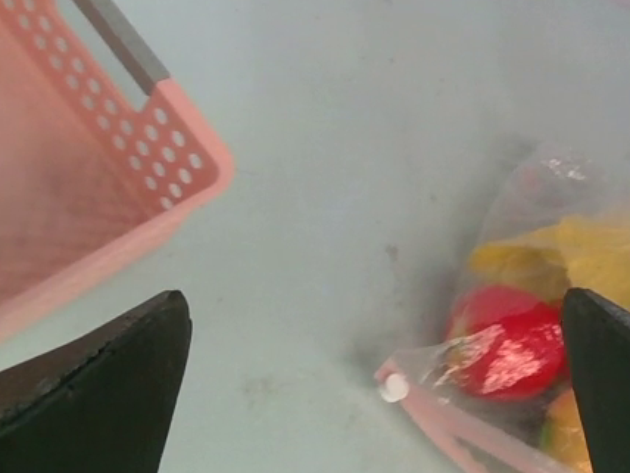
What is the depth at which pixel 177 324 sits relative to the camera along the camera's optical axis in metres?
0.14

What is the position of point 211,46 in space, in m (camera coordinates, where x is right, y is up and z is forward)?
(-0.073, 0.136, 0.461)

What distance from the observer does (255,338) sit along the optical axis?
0.39 m

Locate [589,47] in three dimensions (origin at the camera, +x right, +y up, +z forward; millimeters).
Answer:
(332, 228, 727)

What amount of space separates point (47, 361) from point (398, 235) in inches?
15.01

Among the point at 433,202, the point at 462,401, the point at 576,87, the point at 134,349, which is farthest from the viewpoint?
the point at 576,87

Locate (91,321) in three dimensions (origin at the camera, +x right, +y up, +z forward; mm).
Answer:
(-117, -45, 350)

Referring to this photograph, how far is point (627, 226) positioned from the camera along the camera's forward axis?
460 millimetres

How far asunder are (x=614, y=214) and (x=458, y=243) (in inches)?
5.02

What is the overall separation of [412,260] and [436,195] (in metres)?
0.07

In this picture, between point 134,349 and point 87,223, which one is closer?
point 134,349

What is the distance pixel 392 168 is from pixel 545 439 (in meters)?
0.23

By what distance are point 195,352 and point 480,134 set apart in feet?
1.09

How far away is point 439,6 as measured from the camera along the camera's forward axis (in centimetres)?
61.2

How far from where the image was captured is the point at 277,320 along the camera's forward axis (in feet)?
1.31

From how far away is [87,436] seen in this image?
10.2cm

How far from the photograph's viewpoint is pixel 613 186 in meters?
0.62

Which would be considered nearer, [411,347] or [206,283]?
[206,283]

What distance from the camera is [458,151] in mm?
540

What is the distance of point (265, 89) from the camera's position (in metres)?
0.47

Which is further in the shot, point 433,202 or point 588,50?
point 588,50

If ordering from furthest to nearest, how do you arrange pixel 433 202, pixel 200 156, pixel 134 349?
pixel 433 202 → pixel 200 156 → pixel 134 349

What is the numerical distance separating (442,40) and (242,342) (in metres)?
0.36
